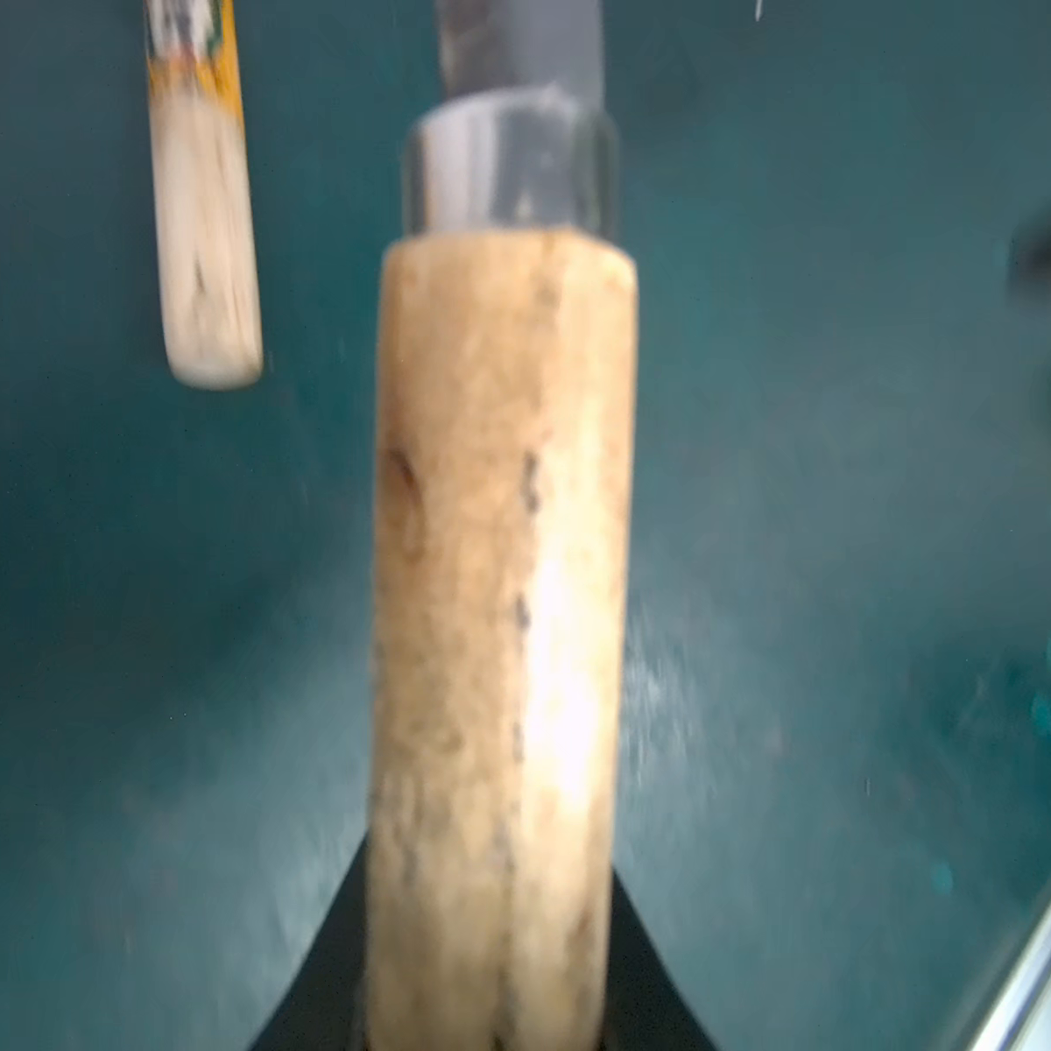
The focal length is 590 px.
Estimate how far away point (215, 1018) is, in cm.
15.0
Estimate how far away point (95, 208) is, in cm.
15.4
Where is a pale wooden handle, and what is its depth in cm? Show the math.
Pixel: (506, 381)
Edges: (374, 638), (622, 644)
Size in pixels = √((622 − 374)² + (644 − 638)²) = 248 px
Real size ≈ 2.3 cm
Distance from the camera = focal length × real size ÷ size in pixels = 590 × 2.3 ÷ 248 = 5.5 cm
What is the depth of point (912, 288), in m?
0.250
